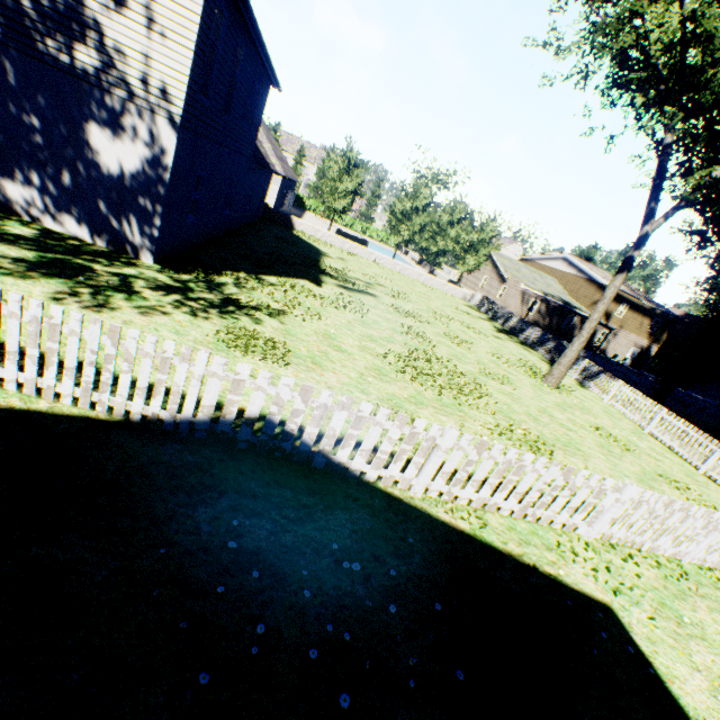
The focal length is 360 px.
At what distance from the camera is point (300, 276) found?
51.6 feet

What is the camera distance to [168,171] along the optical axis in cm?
896

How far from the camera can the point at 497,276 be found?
42281mm

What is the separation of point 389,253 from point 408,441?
54.5 m

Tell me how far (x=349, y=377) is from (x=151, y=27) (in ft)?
28.8

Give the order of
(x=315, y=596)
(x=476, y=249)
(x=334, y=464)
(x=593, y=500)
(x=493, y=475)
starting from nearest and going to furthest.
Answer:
(x=315, y=596) < (x=334, y=464) < (x=493, y=475) < (x=593, y=500) < (x=476, y=249)

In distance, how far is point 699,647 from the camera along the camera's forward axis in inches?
203

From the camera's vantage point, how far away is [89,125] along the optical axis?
8.41m

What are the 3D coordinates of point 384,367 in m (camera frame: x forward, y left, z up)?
(10.00, -0.67, -0.20)

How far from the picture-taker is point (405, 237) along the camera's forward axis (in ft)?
106

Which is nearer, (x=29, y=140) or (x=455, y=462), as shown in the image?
(x=455, y=462)

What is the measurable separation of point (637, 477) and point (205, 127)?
15.9m

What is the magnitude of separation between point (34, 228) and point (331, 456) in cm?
949

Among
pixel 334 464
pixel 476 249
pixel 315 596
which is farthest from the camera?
pixel 476 249

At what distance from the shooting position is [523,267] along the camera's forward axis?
4538 centimetres

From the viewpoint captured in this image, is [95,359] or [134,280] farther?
[134,280]

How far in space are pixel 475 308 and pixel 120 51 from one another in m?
28.4

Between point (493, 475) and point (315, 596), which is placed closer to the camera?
point (315, 596)

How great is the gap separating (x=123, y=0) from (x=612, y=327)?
47.5 meters

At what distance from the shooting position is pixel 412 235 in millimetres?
32250

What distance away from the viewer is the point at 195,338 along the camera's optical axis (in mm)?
7203

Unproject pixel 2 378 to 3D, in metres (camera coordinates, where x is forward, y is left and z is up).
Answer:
(4.41, 4.38, -0.23)

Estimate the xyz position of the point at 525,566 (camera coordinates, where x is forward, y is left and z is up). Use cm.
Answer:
(520, -240, -298)
